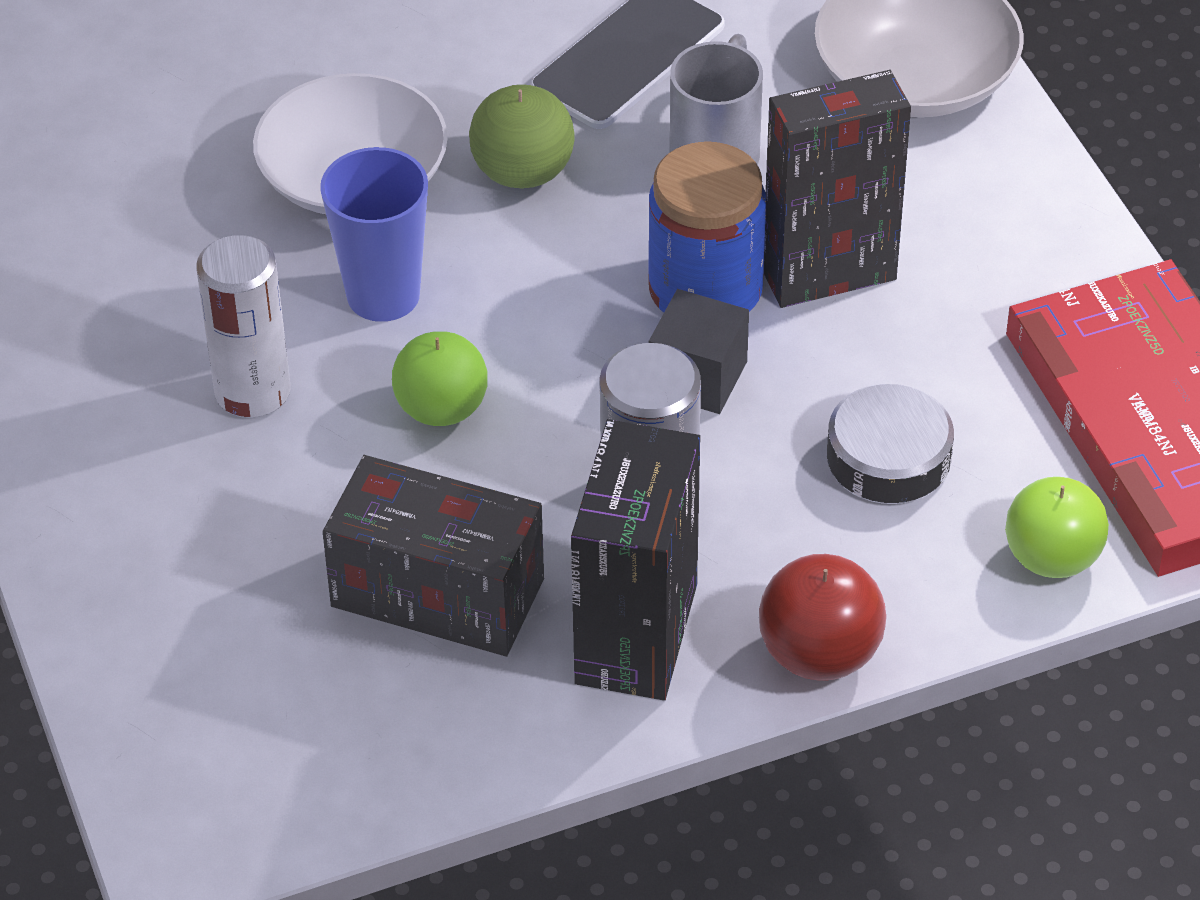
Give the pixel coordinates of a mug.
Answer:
[717,96]

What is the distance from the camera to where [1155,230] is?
3.342 meters

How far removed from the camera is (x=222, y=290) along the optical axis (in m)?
2.221

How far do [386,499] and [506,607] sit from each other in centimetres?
10.6

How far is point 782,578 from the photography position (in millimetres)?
2139

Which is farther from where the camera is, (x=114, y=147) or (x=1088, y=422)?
(x=114, y=147)

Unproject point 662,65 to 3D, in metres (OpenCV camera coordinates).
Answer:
(0.047, -0.292, 2.540)

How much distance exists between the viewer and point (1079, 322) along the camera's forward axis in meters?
2.332

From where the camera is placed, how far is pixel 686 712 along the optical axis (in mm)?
2153

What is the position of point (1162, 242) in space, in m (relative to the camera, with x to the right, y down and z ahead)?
(0.560, -0.206, 3.331)

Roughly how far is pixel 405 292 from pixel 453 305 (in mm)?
43

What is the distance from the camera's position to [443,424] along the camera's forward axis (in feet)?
7.529

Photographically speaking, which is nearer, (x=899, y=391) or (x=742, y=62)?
(x=899, y=391)

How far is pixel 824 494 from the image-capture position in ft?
7.452

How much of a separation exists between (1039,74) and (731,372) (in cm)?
127.8

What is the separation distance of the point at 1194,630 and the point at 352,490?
3.607 feet

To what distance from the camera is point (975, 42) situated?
254.9 centimetres

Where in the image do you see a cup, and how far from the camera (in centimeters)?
[377, 229], 229.5 centimeters
